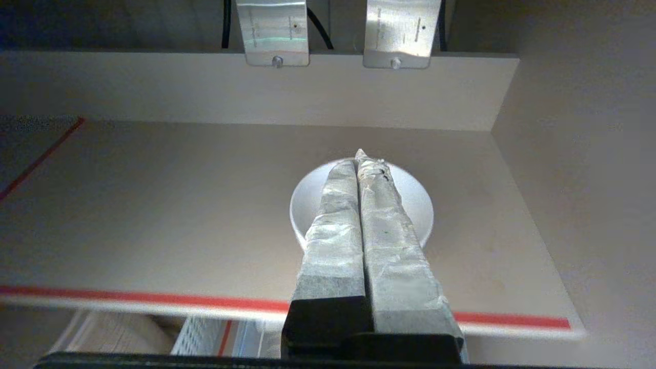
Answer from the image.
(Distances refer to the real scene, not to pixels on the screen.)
Question: Can you estimate how far the point at (235, 202) is from the point at (24, 245)?
Answer: 0.21 m

Question: Can you estimate how far the point at (470, 282) is from the point at (242, 311)?
Answer: 0.20 m

Question: Can you estimate how far the point at (503, 301) is from the point at (105, 199)?
Answer: 0.42 m

Question: camera distance: the point at (470, 282) less than the point at (105, 199)? Write 1 for yes and 0 for no.
Answer: 1

